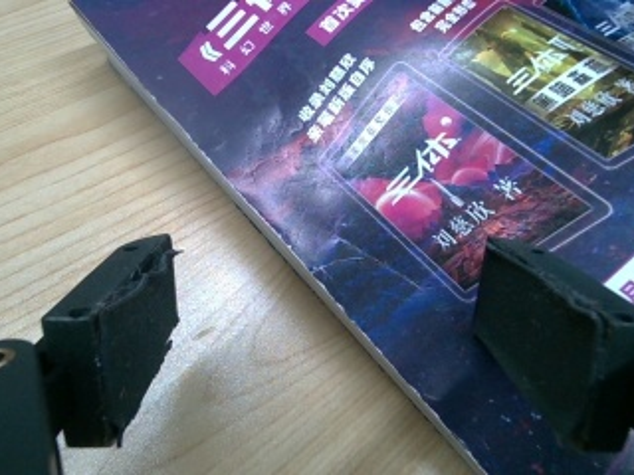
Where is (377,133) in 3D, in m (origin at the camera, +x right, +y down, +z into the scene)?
(0.016, -0.028, 0.115)

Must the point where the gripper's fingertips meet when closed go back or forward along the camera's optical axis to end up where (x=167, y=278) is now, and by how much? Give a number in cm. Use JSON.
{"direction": "back", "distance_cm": 2.7}

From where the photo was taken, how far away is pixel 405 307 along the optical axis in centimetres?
10.5

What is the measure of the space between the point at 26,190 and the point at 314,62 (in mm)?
105

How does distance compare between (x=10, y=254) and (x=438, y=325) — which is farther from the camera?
(x=10, y=254)

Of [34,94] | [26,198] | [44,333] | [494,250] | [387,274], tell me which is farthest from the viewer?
[34,94]

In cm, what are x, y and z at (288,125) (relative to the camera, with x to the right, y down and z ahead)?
(-0.9, -3.4, 13.0)

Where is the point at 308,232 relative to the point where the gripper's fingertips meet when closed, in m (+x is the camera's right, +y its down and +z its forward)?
(-0.004, -0.009, 0.003)

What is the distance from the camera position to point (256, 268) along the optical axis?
0.130 meters

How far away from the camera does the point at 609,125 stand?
116 mm

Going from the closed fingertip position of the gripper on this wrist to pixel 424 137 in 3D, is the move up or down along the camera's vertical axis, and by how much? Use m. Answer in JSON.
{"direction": "up", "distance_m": 0.033}

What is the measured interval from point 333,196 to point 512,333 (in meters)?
0.058

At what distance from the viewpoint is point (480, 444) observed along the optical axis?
0.271ft

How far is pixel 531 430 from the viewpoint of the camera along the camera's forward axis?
82 millimetres

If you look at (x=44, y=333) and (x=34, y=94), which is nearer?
(x=44, y=333)

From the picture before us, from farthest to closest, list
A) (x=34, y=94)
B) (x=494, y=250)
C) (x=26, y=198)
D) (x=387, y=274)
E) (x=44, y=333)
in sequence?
1. (x=34, y=94)
2. (x=26, y=198)
3. (x=387, y=274)
4. (x=494, y=250)
5. (x=44, y=333)

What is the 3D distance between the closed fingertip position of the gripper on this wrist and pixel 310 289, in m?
0.016

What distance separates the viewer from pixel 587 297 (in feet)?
0.221

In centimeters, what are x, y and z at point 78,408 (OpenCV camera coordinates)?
(-3.7, 2.6, 6.3)

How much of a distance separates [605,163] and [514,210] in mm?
26

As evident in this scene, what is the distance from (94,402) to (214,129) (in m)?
0.091

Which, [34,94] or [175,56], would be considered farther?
[34,94]

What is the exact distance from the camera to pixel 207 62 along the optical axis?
0.141 metres

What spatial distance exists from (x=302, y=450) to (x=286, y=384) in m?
0.016

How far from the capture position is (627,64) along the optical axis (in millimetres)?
127

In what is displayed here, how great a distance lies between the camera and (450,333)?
91 millimetres

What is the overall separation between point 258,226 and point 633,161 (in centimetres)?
9.7
